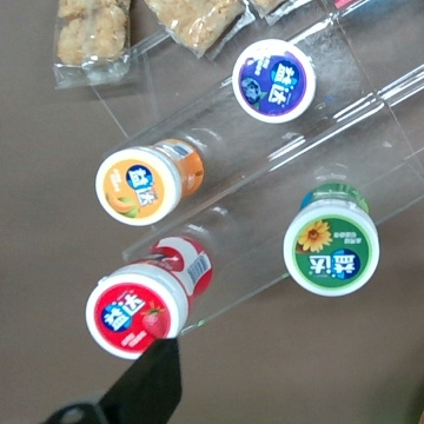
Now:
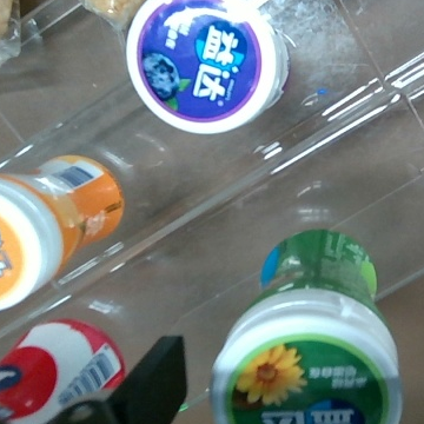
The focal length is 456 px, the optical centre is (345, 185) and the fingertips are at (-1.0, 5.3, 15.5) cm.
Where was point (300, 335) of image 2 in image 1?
[330, 215]
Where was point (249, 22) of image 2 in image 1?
[299, 60]
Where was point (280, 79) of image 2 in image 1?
[313, 93]
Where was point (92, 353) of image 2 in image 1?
[197, 254]
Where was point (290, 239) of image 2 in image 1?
[317, 188]
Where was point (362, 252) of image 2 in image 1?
[360, 196]
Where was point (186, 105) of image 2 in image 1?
[264, 106]
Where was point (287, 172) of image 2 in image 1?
[316, 149]
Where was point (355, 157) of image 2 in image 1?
[356, 140]
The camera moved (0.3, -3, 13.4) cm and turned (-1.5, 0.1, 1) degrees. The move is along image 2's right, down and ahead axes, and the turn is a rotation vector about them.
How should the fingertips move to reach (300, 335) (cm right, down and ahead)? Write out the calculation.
Match in image 1: (330, 215)
Lens distortion: small
With the camera's turn undone = (330, 215) rotated by (1.5, -0.1, -1) degrees = (330, 203)
Shift in y = 203 - 335 = -132 px
Pixels from centre = 203 - 185 = 18 px
Depth = (focal length × move down - pixels from centre × move ahead) / shift = (456 × (-3) - 18 × 13.4) / (-132) = (-1368 - 241.2) / (-132) = -1609.2 / (-132) = 12.2 cm
Right of the camera = (x - centre x) × depth / focal length = (300 - 345) × 12.2 / 456 = -1.2 cm
Down from the camera = (y - centre y) × depth / focal length = (335 - 185) × 12.2 / 456 = 4.0 cm
Offset = (right, down, depth) - fingertips = (-1.2, 4.0, 12.2) - (-1.0, 5.3, 15.5) = (-0.2, -1.3, -3.3) cm
Between the fingers? maybe
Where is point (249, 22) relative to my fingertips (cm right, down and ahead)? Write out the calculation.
Match in image 1: (299, 60)
Lens distortion: small
With the camera's turn undone = (299, 60) rotated by (1.5, -0.1, -1) degrees = (296, 48)
Shift in x = 296 - 249 = 47 px
Pixels from centre = 296 - 345 = -49 px
Depth = (focal length × move right - pixels from centre × move ahead) / shift = (456 × 0.3 - (-49) × 13.4) / 47 = (136.8 - (-656.6)) / 47 = 793.4 / 47 = 16.9 cm
Right of the camera = (x - centre x) × depth / focal length = (249 - 345) × 16.9 / 456 = -3.6 cm
Down from the camera = (y - centre y) × depth / focal length = (22 - 185) × 16.9 / 456 = -6.0 cm
Offset = (right, down, depth) - fingertips = (-3.6, -6.0, 16.9) - (-1.0, 5.3, 15.5) = (-2.6, -11.3, 1.4) cm
Between the fingers? no
